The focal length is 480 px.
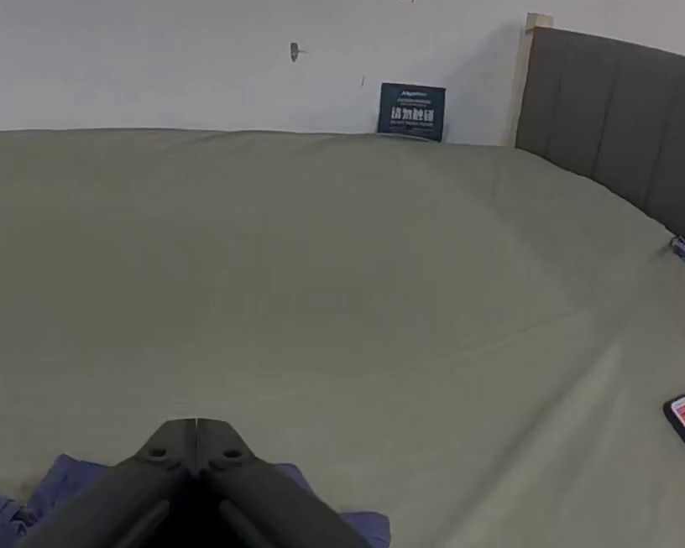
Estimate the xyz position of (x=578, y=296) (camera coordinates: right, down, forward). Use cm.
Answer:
(28.0, 3.2, 53.0)

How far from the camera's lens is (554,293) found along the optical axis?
53.3 cm

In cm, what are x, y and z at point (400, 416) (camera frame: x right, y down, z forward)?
(4.7, 10.8, 35.9)

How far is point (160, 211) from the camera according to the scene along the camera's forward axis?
0.582 m

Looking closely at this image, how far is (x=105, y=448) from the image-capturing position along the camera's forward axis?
27.7 cm

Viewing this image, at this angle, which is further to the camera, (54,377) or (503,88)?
(503,88)

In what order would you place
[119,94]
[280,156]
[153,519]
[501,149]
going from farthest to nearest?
[501,149] > [119,94] > [280,156] > [153,519]

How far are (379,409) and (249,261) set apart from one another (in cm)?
22.9

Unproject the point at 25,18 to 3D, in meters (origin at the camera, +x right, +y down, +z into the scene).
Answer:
(-0.688, -0.579, 0.794)

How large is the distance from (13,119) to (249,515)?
3.929 feet

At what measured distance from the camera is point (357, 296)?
48.4cm

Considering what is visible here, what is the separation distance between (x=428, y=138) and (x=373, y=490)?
40.98 inches

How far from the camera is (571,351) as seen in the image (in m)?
0.449

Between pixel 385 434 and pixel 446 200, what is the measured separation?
18.61 inches

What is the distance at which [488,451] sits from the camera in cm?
34.2

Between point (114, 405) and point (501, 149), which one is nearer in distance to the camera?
point (114, 405)

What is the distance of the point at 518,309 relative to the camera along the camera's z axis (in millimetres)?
499

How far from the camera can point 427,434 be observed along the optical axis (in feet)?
1.147

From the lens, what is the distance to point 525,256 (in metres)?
0.600

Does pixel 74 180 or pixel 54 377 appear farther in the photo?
pixel 74 180

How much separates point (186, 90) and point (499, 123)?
0.826 m

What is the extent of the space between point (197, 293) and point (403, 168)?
0.531 metres

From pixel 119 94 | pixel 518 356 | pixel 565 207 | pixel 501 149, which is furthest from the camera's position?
pixel 501 149
